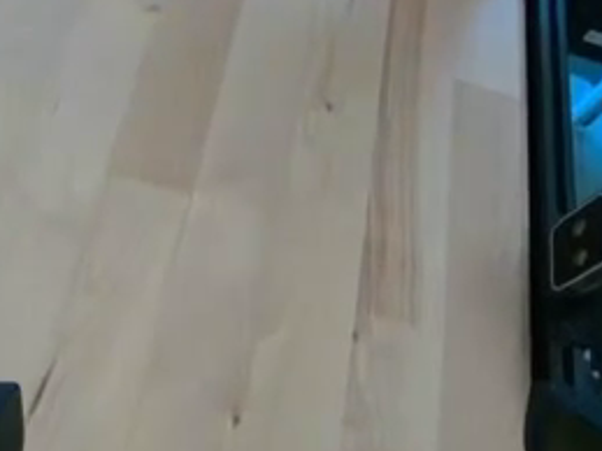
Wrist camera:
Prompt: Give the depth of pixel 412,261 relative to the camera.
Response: 41.1 cm

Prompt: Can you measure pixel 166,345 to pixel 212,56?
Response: 18.6 cm

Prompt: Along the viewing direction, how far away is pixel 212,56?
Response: 44.7 cm

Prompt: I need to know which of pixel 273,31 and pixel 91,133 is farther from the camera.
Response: Pixel 273,31

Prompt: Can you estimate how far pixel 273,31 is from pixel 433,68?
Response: 10.4 cm

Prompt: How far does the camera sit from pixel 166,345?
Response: 34.4 cm

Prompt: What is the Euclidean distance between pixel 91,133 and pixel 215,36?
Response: 10.8 cm

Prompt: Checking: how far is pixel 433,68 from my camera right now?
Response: 49.5 cm

